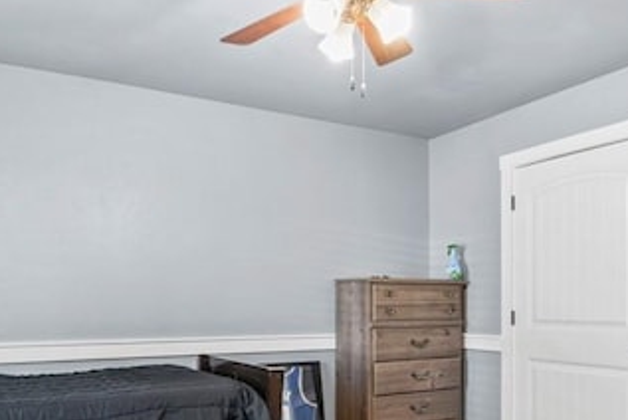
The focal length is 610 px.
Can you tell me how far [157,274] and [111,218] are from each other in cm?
41

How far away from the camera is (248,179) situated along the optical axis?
3.96 m

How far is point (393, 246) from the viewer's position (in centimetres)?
443

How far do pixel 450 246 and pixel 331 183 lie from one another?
0.94m

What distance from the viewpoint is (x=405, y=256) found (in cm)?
447

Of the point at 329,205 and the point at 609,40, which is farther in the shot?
the point at 329,205

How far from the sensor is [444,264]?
440 centimetres

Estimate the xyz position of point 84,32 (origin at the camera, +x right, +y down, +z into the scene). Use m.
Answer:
(-1.06, -0.80, 2.94)

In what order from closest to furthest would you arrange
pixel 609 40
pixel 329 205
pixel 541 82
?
pixel 609 40, pixel 541 82, pixel 329 205

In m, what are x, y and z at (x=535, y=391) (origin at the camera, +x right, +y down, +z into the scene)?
(1.34, 1.10, 3.59)

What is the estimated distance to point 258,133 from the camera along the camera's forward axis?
13.2ft

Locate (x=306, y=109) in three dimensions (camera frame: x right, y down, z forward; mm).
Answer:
(-52, -622, 4043)

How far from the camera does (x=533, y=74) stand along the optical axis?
3395 millimetres

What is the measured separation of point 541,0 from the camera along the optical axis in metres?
2.60

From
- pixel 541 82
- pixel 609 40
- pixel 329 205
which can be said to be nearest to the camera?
pixel 609 40

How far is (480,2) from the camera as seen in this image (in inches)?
103

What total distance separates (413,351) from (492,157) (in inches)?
54.4

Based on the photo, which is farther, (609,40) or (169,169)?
(169,169)

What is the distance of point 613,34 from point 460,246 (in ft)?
5.69

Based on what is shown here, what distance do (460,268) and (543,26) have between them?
181 cm

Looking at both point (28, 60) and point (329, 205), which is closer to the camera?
point (28, 60)

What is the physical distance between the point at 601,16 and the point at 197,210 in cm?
234

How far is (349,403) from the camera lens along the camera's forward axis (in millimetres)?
3796
